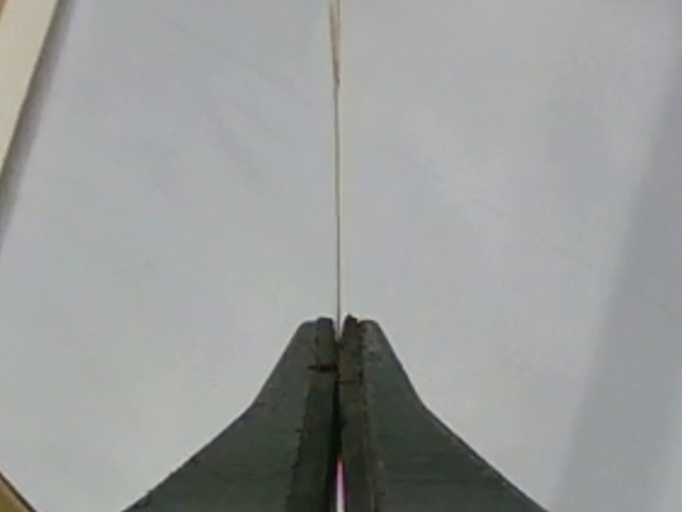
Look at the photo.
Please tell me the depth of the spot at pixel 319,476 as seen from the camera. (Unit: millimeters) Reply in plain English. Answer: 94 mm.
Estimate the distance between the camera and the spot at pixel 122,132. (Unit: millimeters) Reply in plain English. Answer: Approximately 415 mm.
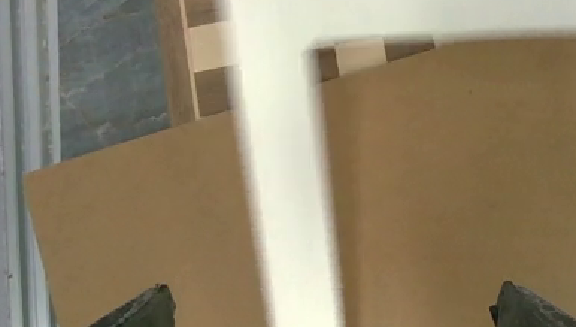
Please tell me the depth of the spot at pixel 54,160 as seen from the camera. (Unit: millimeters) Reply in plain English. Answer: 467 mm.
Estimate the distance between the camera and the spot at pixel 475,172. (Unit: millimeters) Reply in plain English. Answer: Approximately 385 mm.
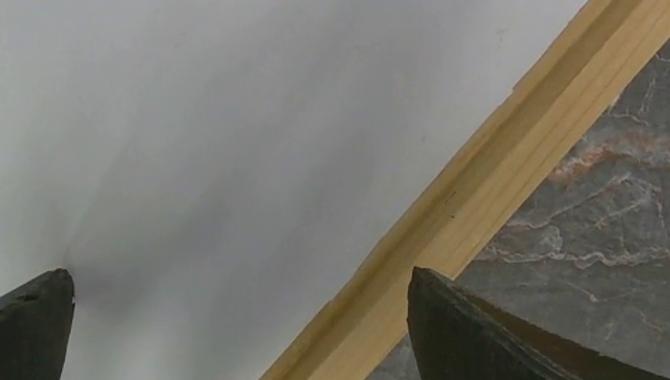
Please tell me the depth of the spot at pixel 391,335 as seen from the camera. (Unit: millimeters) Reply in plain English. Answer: 174 mm.
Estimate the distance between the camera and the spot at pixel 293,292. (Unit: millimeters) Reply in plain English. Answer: Approximately 173 mm.
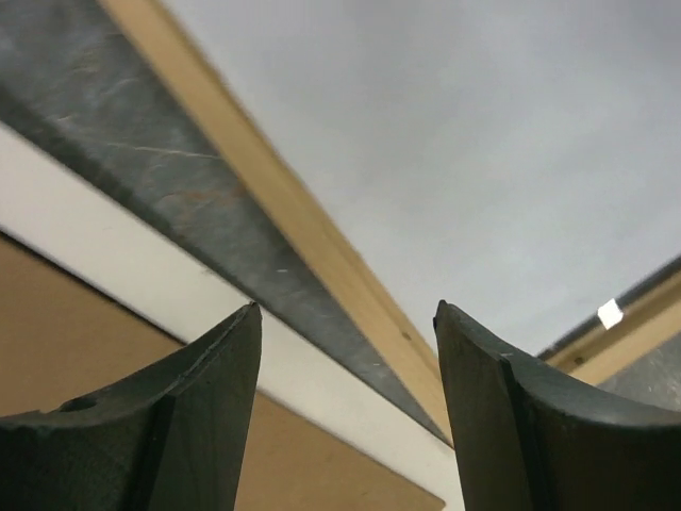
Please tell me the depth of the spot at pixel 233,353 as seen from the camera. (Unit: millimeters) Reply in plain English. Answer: 113 mm.
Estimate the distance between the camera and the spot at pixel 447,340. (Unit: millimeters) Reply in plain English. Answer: Approximately 131 mm.
